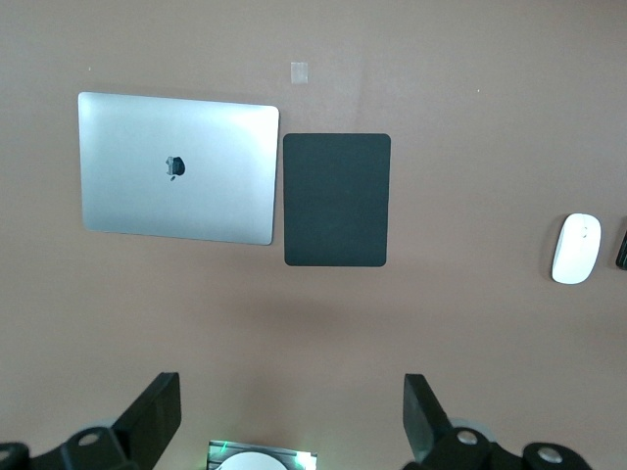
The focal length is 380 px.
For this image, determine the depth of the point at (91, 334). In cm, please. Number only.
65.1
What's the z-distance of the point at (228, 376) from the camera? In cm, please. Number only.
66.0
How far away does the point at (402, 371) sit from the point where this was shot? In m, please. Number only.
0.649
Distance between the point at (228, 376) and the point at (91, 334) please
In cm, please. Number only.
24.7
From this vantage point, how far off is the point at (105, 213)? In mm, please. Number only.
602
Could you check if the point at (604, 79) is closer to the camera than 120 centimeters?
Yep.
